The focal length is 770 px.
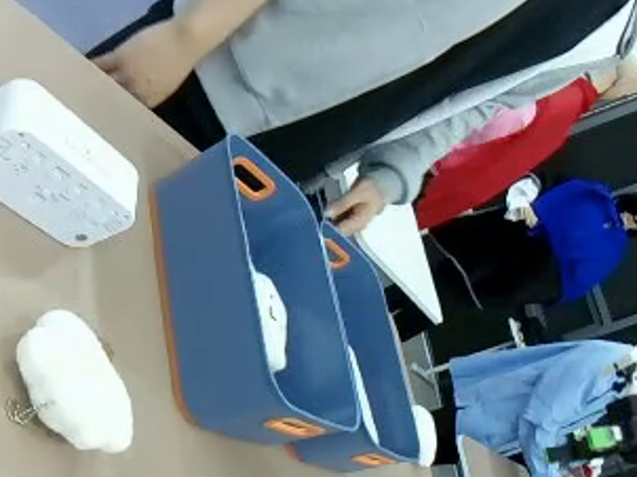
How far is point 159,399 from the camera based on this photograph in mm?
604

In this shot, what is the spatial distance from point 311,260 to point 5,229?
399 mm

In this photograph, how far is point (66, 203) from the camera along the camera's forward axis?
0.522 metres

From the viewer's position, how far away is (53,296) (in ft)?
1.736

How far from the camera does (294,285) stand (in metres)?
0.841

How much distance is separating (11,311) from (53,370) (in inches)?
2.54

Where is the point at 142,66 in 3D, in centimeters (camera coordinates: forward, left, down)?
(80.8, 19.0, -19.0)

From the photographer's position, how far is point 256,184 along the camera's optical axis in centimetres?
81.4

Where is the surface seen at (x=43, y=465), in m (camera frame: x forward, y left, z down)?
(0.453, 0.177, 0.143)

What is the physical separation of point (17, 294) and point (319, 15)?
1.574 ft

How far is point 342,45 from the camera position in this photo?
0.841 metres

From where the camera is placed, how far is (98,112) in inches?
26.92

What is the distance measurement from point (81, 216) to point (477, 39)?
52.9 cm

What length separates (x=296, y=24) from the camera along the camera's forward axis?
0.832 meters

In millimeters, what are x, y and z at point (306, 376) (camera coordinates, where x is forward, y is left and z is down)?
(795, 12, 145)

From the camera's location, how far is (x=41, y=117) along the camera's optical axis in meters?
0.476
